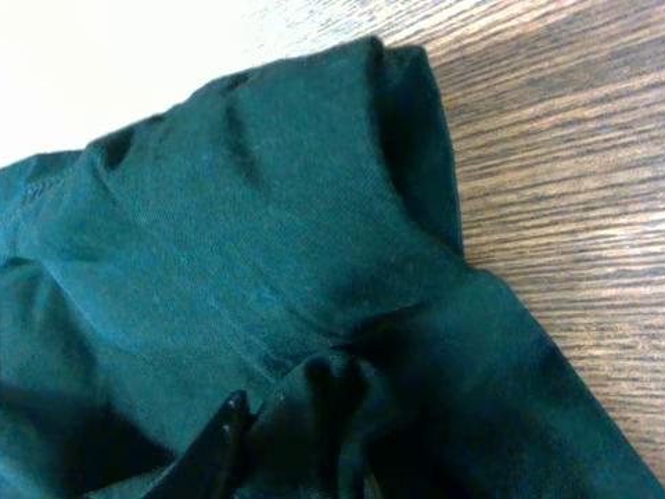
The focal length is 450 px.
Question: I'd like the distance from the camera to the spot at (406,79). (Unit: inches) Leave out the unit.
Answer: 3.7

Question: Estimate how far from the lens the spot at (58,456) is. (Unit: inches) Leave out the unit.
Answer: 6.1

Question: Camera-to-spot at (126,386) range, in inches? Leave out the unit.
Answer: 6.1

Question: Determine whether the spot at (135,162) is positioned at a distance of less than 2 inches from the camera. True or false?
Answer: false

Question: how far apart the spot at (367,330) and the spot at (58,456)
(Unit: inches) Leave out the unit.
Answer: 5.0

